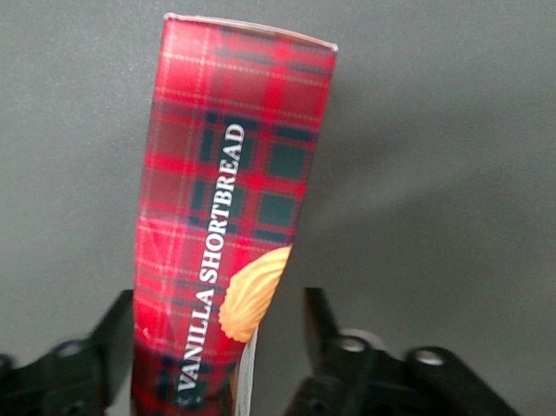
Operator: Which one, up or down in the camera frame, makes the tool point straight at the tartan carton @ (226, 186)?
(A) down
(B) up
Robot: (B) up
